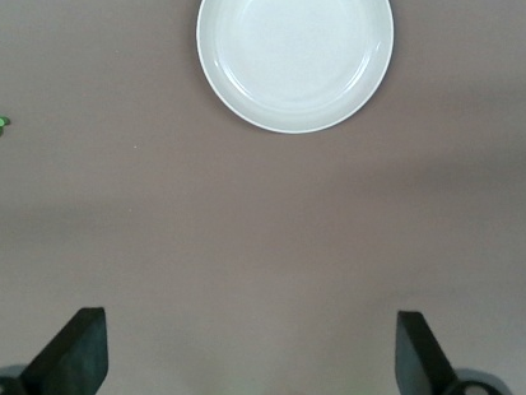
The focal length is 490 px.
To face the beige plate near x=294, y=32 head-on, the hand should translate 2.1 cm to the right and 13.3 cm up.
The photo places the beige plate near x=294, y=32 at a depth of 51.1 cm.
